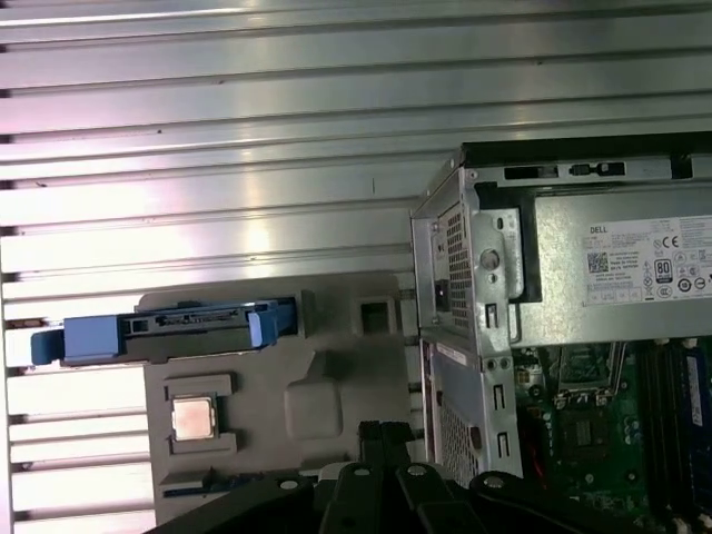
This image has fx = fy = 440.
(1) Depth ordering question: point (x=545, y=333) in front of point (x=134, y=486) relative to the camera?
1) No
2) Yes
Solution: 2
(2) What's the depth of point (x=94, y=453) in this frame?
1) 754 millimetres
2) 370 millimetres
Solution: 2
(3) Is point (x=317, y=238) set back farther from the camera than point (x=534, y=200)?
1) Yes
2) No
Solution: 1
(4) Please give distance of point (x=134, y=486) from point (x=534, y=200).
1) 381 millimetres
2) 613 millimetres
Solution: 1
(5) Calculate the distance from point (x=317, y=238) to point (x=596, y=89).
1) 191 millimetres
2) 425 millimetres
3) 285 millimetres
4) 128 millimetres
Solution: 3
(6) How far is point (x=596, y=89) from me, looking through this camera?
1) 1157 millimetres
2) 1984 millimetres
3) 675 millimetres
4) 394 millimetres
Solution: 4
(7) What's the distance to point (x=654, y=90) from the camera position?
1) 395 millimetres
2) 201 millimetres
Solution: 1
